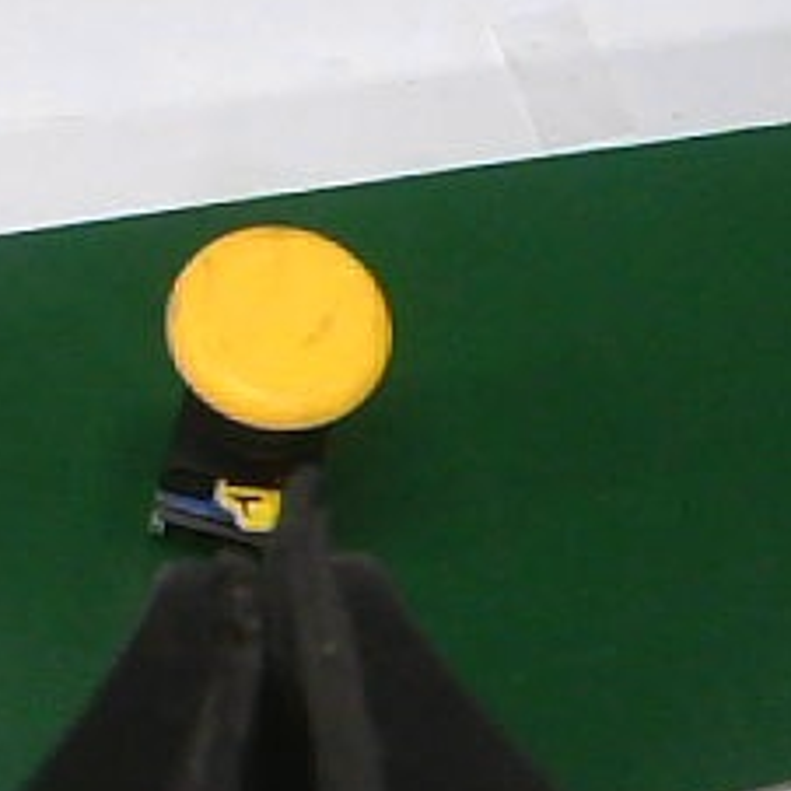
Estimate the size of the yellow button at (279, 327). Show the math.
Real span ≈ 3.9 cm
Edge pixels: (169, 327), (390, 327)
Span in pixels = 390 - 169 = 221 px
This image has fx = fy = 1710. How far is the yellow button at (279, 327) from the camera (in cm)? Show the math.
Depth = focal length * real span / span in pixels = 1710 * 3.9 / 221 = 30.2 cm
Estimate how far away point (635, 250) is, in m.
0.394
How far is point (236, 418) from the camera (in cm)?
30.7
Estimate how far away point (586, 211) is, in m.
0.398
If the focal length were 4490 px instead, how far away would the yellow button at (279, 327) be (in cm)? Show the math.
Depth = focal length * real span / span in pixels = 4490 * 3.9 / 221 = 79.2 cm
